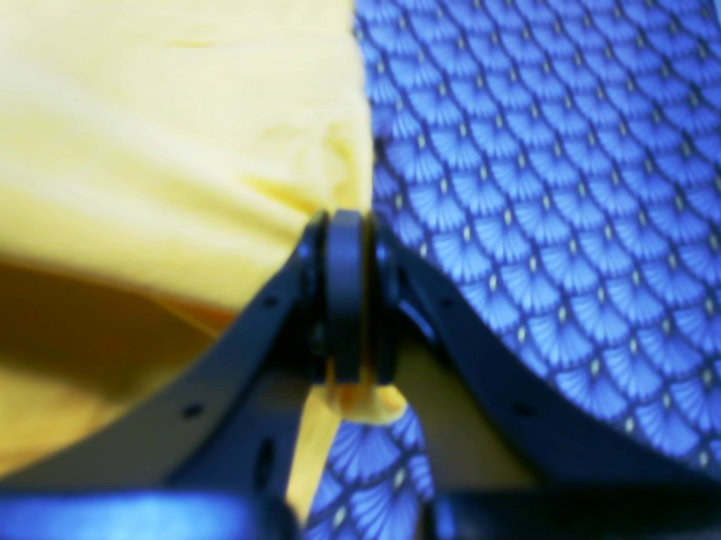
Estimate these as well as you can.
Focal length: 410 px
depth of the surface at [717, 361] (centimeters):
20.9
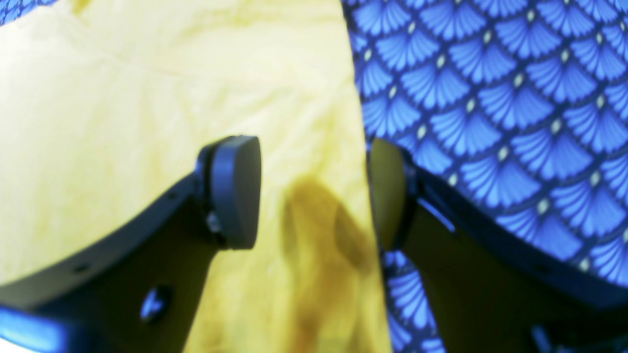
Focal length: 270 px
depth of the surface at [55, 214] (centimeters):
15.0
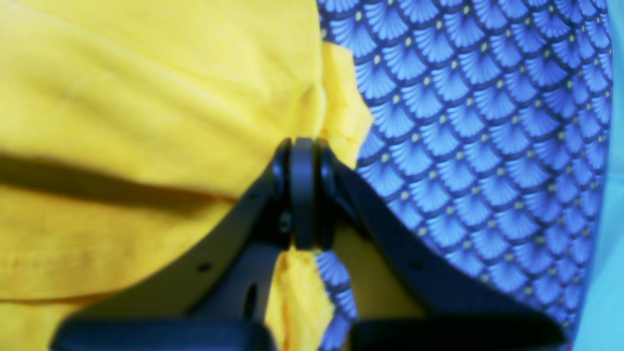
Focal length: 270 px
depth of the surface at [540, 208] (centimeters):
20.5
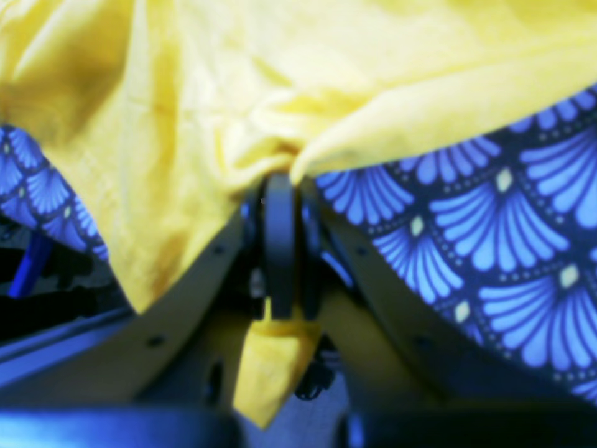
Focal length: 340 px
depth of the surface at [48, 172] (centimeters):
19.2
